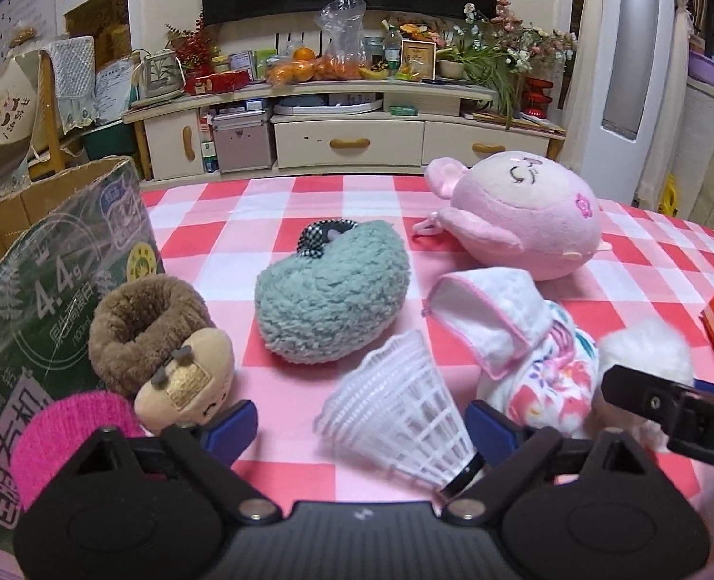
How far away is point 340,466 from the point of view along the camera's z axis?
139 mm

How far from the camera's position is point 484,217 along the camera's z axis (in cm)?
19.9

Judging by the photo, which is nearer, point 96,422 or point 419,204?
point 96,422

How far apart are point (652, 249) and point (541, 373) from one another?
0.313 m

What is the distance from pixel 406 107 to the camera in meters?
1.135

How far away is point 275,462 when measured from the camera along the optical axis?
14.0 cm

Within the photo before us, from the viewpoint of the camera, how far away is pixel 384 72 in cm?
107.7

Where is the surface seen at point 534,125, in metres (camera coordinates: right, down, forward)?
(0.673, -0.651, 1.137)

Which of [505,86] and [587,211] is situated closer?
[587,211]

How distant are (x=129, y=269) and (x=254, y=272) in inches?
3.46

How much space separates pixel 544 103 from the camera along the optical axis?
1230mm

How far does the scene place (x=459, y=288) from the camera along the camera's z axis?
4.97 inches

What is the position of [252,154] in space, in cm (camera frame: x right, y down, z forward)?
(-37.1, -49.1, 116.9)

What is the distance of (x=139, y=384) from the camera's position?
12.7cm

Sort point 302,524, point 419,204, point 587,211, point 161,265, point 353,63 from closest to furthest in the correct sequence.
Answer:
point 302,524 → point 587,211 → point 161,265 → point 419,204 → point 353,63

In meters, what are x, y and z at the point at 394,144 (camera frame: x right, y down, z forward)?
(0.130, -0.521, 1.183)

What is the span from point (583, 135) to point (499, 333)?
140.6cm

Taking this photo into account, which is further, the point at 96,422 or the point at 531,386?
the point at 531,386

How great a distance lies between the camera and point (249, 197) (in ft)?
1.096

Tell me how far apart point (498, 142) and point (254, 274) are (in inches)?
48.83

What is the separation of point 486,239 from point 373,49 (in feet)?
4.344

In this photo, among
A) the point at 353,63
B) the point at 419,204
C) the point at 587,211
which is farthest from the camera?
the point at 353,63

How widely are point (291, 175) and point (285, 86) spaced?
333 millimetres
